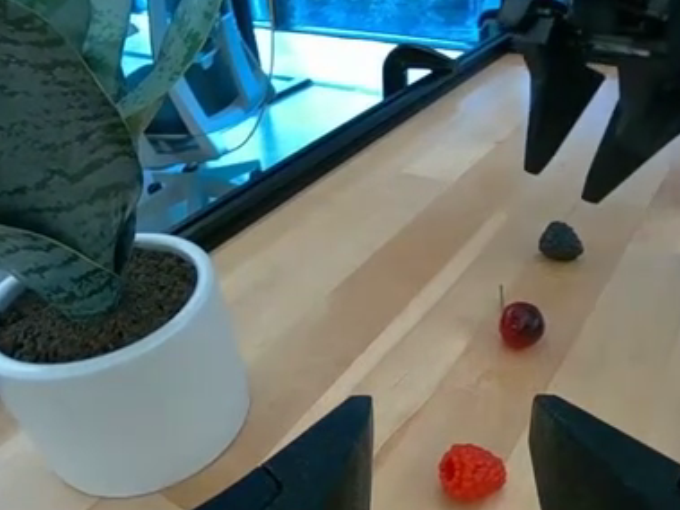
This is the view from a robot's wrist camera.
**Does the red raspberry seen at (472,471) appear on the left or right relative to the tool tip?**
right

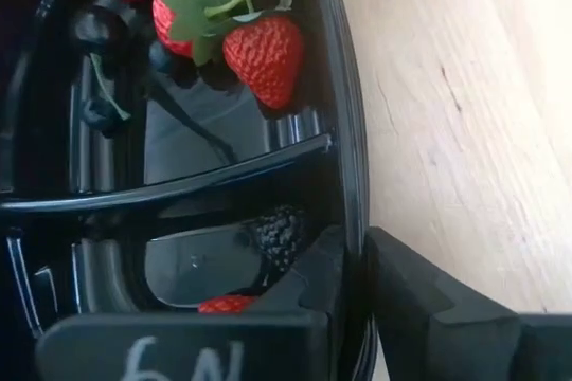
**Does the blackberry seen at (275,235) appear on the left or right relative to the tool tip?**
left

